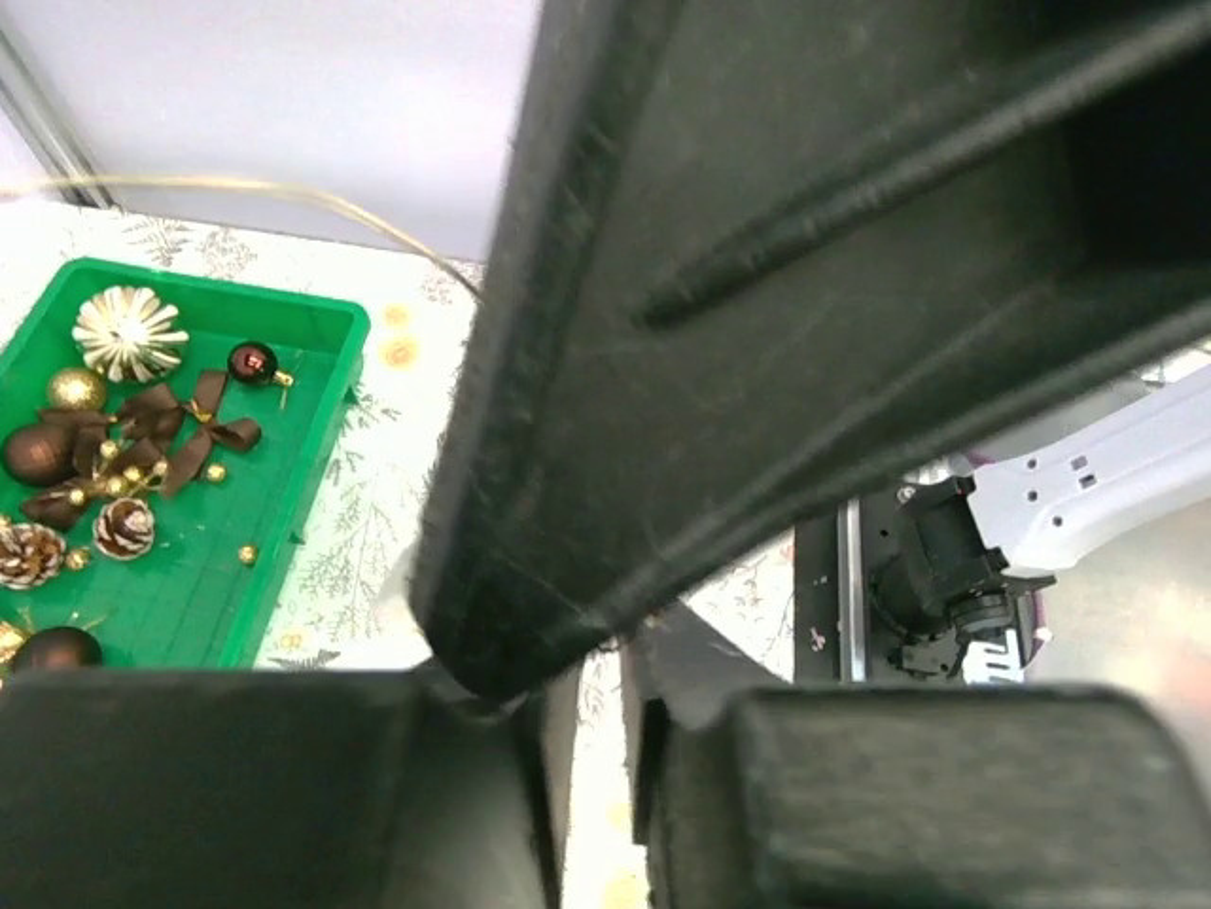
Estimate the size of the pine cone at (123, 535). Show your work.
True span: about 4.2 cm
Opposite edges: (123, 499), (123, 559)
Span in pixels = 559 - 499 = 60 px
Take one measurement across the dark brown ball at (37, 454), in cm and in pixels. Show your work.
True span: about 4.4 cm
Opposite edges: (37, 425), (37, 485)
Span in pixels = 485 - 425 = 60 px
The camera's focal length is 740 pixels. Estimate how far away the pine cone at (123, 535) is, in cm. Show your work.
Distance from the camera = focal length * true span / span in pixels = 740 * 4.2 / 60 = 51.8 cm
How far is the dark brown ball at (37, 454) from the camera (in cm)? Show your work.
Distance from the camera = focal length * true span / span in pixels = 740 * 4.4 / 60 = 54.3 cm
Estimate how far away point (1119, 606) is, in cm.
58.0
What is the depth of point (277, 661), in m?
0.508
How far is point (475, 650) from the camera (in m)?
0.066
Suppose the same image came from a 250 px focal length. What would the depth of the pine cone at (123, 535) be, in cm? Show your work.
Distance from the camera = focal length * true span / span in pixels = 250 * 4.2 / 60 = 17.5 cm
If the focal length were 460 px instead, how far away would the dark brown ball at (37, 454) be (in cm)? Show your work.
Distance from the camera = focal length * true span / span in pixels = 460 * 4.4 / 60 = 33.7 cm
